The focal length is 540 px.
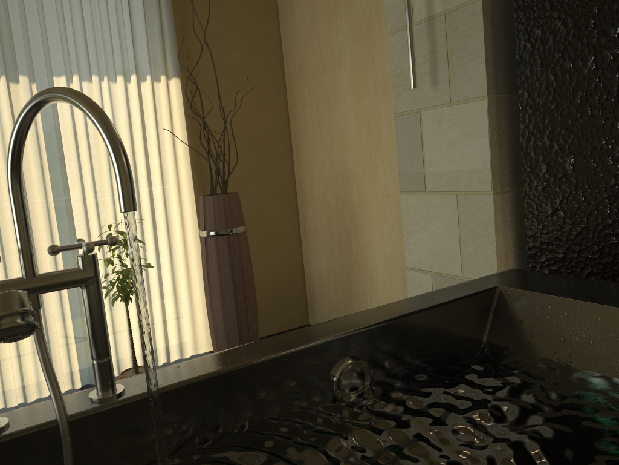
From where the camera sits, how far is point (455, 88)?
184cm

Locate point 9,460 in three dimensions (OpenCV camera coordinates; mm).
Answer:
(-416, 327, 743)

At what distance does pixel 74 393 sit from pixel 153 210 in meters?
2.21

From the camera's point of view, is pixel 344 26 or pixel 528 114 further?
pixel 344 26

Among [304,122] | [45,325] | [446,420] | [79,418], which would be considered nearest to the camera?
[79,418]

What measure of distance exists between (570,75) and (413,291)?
1008 millimetres

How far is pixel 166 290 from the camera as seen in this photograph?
3049 mm

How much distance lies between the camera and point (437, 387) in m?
1.01

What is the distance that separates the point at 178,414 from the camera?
866 mm

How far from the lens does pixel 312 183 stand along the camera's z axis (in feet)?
10.9

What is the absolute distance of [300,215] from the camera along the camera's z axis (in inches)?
138

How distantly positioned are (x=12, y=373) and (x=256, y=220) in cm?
155

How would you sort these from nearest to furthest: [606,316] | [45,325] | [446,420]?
[446,420] → [606,316] → [45,325]

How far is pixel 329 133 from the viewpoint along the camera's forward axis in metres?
3.10

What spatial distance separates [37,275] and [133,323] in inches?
91.1

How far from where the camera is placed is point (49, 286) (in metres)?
0.79

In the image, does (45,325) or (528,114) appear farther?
(45,325)

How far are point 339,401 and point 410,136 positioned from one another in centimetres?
130

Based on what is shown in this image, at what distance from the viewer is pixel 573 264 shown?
1576 millimetres

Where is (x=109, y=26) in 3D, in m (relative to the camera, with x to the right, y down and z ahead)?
(-1.05, -1.04, 2.82)

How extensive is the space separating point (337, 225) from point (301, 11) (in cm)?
127

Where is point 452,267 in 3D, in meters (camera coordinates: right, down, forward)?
(0.53, 0.16, 1.97)

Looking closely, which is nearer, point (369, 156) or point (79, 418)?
point (79, 418)
